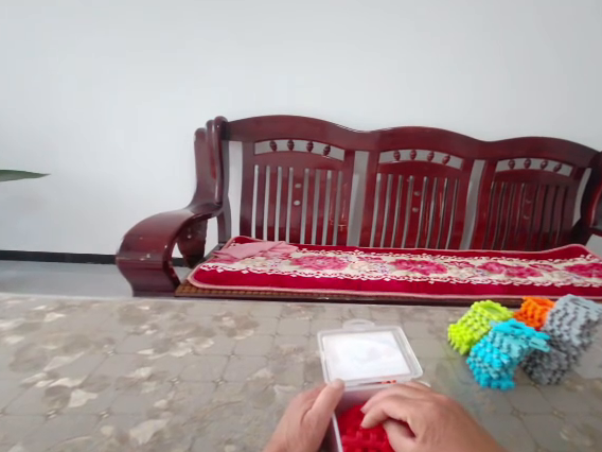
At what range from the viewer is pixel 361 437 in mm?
294

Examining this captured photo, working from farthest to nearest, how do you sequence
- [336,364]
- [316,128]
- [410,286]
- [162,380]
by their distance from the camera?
[316,128] → [410,286] → [162,380] → [336,364]

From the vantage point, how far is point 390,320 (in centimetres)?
59.9

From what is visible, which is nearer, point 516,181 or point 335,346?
point 335,346

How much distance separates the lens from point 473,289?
94.1 centimetres

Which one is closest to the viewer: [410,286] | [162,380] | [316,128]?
[162,380]

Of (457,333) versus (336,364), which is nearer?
(336,364)

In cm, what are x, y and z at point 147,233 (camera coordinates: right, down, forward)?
(-40.0, 3.2, 97.3)

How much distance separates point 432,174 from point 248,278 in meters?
0.92

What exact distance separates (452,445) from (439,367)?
0.27m

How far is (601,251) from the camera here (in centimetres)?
122.2

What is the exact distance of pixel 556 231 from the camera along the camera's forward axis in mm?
1359

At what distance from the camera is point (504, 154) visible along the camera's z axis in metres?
1.31

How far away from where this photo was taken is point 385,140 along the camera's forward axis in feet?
4.38

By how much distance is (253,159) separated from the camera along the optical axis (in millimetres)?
1399

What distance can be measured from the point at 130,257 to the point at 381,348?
747mm

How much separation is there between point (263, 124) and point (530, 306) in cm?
118.2

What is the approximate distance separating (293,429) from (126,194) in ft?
5.70

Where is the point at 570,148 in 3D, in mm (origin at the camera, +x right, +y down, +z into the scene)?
(1145, -444, 1295)

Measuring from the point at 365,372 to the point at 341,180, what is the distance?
1.12m

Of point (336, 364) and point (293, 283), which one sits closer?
point (336, 364)

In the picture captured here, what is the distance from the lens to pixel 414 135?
1.32 metres

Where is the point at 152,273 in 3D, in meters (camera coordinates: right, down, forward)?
(-0.381, 0.169, 0.938)
